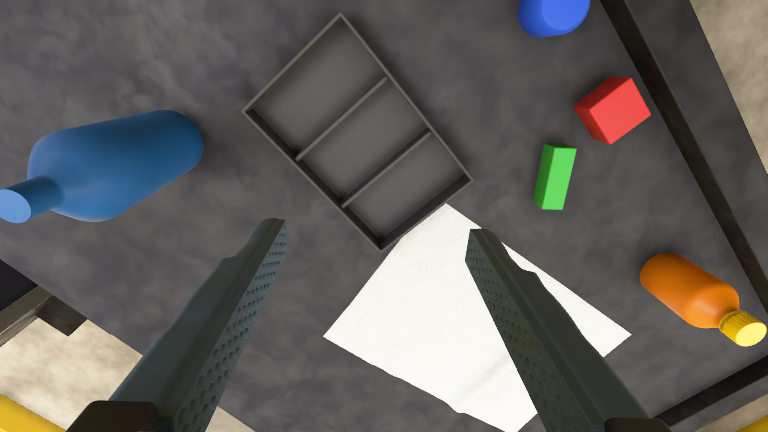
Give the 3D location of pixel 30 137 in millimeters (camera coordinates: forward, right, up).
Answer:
(411, -390, 87)

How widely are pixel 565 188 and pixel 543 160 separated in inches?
1.61

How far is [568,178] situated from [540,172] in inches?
1.25

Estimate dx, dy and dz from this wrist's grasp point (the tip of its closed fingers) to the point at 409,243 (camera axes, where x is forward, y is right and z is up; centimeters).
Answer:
(31.2, 3.5, -2.4)

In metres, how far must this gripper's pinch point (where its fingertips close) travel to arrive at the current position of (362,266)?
0.329

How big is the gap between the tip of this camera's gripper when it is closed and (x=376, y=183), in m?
0.279

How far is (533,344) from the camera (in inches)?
3.96

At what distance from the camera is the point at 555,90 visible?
416 millimetres

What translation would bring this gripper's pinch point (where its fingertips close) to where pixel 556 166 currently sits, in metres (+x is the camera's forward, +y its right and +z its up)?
(0.253, 0.197, 0.067)

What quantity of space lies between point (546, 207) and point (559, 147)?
0.232 feet

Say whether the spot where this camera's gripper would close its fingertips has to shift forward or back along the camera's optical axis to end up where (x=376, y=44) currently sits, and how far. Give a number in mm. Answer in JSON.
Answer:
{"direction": "forward", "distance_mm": 223}

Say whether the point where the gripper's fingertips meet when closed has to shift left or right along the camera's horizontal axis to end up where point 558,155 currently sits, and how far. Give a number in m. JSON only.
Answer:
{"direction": "right", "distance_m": 0.197}

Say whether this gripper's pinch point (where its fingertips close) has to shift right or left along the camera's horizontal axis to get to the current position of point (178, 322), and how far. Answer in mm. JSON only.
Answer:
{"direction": "left", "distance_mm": 49}

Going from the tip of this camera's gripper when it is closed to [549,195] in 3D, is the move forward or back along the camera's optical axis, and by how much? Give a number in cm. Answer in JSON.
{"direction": "forward", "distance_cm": 26.6}

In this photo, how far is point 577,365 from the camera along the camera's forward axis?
89mm

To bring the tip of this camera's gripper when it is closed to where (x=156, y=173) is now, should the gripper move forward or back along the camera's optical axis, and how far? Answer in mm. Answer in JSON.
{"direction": "forward", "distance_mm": 154}

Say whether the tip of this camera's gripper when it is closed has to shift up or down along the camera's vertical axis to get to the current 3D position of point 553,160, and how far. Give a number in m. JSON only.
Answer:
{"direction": "up", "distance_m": 0.073}

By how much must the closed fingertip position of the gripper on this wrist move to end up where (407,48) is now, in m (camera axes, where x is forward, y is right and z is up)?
(0.226, 0.027, 0.188)

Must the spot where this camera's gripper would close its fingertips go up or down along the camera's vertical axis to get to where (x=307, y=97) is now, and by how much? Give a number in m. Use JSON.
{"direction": "up", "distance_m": 0.139}

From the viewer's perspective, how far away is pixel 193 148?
39.0 centimetres
